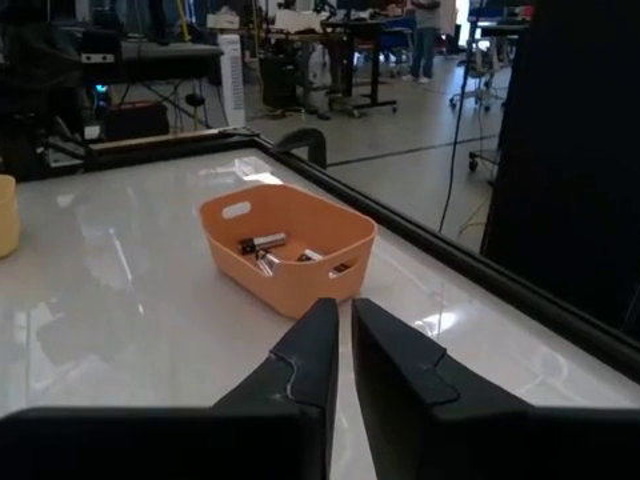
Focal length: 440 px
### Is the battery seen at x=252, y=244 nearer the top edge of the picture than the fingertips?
yes

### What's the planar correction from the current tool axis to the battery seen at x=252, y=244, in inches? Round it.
left 2 inches and down 4 inches

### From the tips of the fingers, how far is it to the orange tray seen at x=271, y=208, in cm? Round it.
33 centimeters

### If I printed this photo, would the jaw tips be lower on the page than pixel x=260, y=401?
no

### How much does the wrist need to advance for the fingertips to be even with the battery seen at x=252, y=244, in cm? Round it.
29 centimeters

